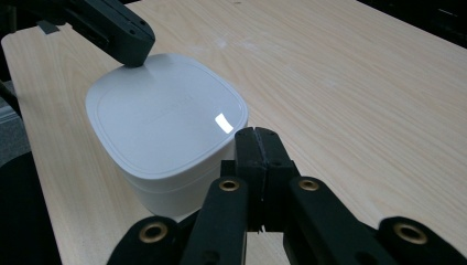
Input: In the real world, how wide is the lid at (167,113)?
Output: Best guess: 71mm.
